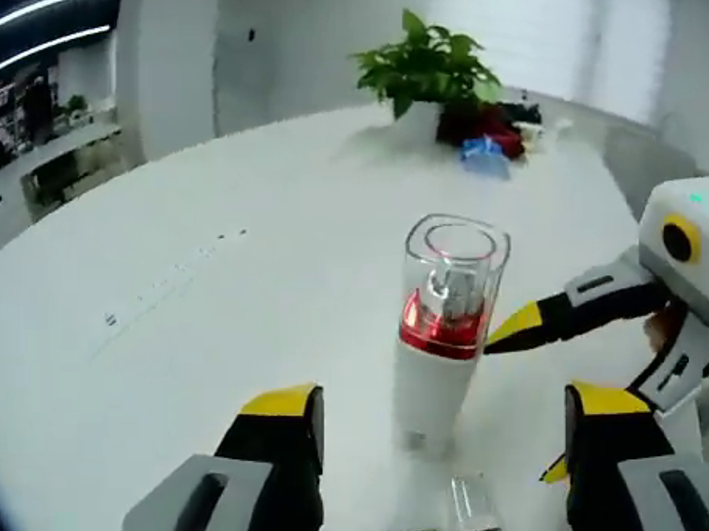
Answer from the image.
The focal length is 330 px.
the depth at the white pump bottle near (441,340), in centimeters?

12.8 cm

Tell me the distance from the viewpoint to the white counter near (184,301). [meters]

0.331 m

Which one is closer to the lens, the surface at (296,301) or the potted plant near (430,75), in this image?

the surface at (296,301)

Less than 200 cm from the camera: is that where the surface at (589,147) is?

yes

